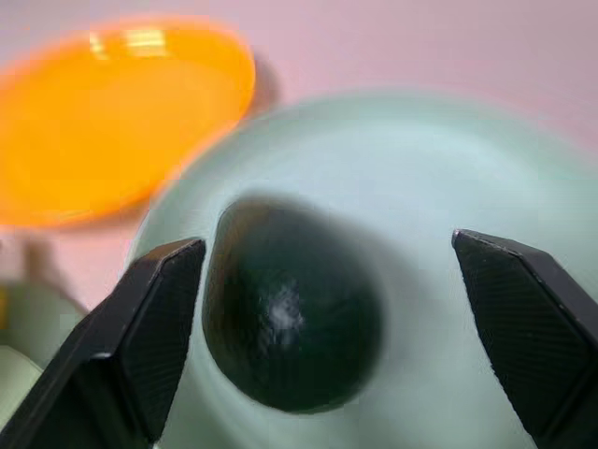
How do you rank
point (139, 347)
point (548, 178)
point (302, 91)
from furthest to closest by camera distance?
1. point (302, 91)
2. point (548, 178)
3. point (139, 347)

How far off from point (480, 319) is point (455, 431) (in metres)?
0.036

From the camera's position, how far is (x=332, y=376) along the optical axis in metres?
0.091

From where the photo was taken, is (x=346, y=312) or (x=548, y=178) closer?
(x=346, y=312)

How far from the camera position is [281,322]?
9.0 centimetres

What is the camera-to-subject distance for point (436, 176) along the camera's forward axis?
15.8 cm

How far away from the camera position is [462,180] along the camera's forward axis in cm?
15.5

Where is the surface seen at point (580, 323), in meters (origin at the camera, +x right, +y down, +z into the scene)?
(0.047, 0.016, 0.060)

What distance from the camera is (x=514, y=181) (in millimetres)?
149

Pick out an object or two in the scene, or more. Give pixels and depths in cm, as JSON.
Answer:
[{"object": "avocado", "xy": [289, 318], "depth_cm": 9.0}]

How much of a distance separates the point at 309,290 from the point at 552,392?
5.3 centimetres

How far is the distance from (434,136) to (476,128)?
2.0 centimetres

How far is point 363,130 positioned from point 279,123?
1.69 inches

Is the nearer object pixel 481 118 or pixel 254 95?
pixel 481 118

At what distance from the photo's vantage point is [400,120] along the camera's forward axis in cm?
18.1

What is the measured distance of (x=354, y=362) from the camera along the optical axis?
95mm

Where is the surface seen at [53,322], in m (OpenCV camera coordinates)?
(-0.096, 0.039, 0.146)

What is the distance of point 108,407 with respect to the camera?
6.0cm
